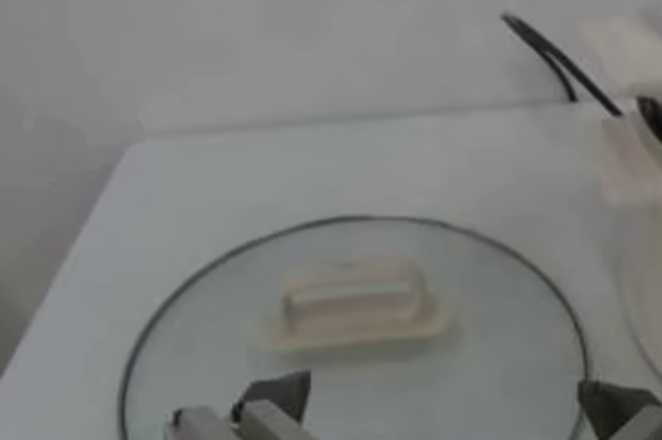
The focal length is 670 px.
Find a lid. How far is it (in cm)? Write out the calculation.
Position in the image: (400, 307)
Opposite edges: (126, 376), (574, 315)
Size in the image = √((574 - 126)² + (376 - 315)²) = 452 px
Physical size ≈ 27.7 cm
Distance from the camera = focal length · physical size / size in the image = 670 · 27.7 / 452 = 41.1 cm
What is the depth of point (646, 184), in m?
0.312
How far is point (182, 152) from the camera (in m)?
0.611
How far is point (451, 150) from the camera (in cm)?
59.3
